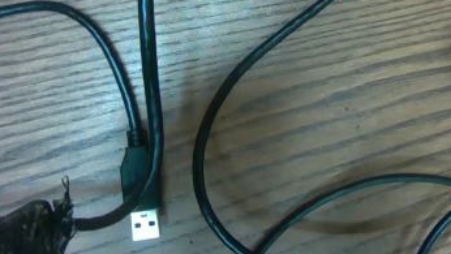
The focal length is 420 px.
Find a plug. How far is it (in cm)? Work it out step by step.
Position in the image: (145, 222)
Edge pixels: (137, 134), (146, 239)
Span in the image = sqrt((146 - 137)**2 + (239 - 134)**2) = 105 px
Physical span ~ 4.6 cm
Distance from the camera = focal length * physical span / span in the image = 420 * 4.6 / 105 = 18.4 cm
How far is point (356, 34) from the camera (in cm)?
20.6
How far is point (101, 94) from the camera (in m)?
0.191
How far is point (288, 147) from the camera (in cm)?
20.2
